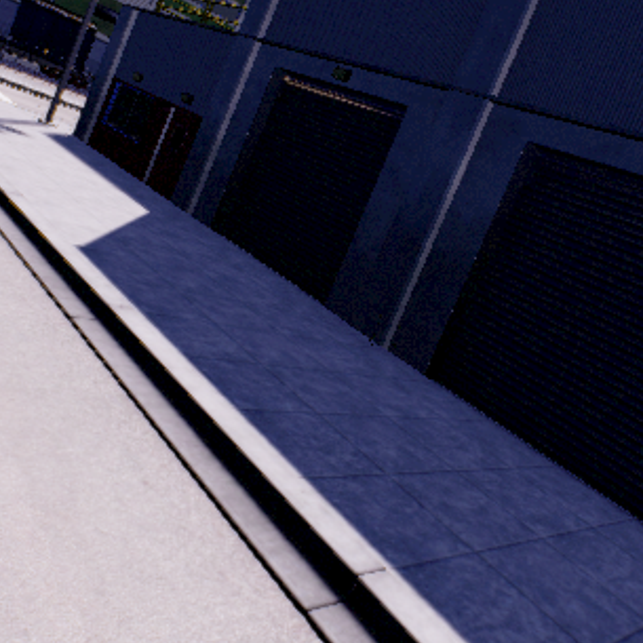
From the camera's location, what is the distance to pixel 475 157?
11675 millimetres

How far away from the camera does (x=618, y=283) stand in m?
9.87

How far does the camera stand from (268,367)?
8.96m

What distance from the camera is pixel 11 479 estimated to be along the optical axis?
5331 mm

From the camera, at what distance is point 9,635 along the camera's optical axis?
4.08m

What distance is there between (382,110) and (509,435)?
24.5 feet

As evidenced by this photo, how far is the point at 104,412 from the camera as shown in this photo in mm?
6797

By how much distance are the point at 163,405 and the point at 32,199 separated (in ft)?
23.6

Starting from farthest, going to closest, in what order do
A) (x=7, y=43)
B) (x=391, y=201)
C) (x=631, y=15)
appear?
1. (x=7, y=43)
2. (x=391, y=201)
3. (x=631, y=15)

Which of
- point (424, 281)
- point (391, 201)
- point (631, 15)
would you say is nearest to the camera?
point (631, 15)

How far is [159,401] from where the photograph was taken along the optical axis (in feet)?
23.9

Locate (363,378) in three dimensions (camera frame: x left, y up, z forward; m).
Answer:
(-0.67, -0.78, 10.15)

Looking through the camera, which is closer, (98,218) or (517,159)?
(517,159)

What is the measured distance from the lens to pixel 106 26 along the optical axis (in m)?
55.1

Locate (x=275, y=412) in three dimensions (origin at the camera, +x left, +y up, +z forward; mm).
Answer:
(464, -937, 7661)

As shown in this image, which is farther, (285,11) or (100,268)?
(285,11)

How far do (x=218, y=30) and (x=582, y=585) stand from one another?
16875mm

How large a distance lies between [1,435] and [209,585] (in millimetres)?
2133

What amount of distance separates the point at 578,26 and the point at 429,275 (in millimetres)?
4993

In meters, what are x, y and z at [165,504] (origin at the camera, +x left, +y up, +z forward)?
(1.20, -1.41, 5.75)

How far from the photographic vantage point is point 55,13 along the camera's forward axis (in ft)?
158

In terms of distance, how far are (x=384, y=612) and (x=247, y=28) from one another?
15.8m

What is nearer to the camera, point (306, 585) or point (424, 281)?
point (306, 585)
